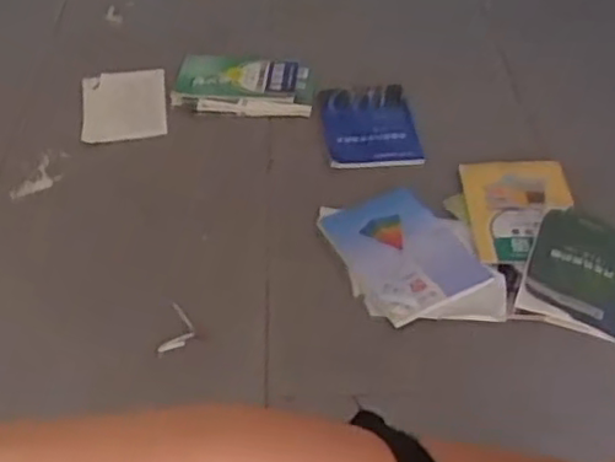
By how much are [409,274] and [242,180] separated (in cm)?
38.2

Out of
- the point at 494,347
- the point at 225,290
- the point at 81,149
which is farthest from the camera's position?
the point at 81,149

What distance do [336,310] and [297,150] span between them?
371mm

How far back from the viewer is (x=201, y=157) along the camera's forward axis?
155.9cm

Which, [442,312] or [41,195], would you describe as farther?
[41,195]

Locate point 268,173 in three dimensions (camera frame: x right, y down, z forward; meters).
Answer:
(-0.076, -0.110, 1.479)

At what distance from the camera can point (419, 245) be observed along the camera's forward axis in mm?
1372

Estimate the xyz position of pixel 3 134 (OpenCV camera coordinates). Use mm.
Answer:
(-640, -203, 1602)

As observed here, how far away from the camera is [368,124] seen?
1574 mm

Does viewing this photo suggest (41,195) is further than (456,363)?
Yes

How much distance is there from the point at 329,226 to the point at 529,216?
1.182ft

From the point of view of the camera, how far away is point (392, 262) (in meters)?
1.338

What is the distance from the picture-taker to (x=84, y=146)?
1.570 m

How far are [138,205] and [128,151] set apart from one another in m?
0.116

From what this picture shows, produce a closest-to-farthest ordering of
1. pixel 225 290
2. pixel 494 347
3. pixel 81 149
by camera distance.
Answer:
pixel 494 347
pixel 225 290
pixel 81 149

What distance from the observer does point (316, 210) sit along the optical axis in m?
1.465

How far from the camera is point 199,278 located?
141.7 cm

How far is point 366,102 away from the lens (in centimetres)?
159.1

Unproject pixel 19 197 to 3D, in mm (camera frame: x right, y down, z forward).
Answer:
(-563, -66, 1488)

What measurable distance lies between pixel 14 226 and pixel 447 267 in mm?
834

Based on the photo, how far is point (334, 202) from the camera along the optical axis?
1.485 meters

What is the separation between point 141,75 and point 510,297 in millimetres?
936
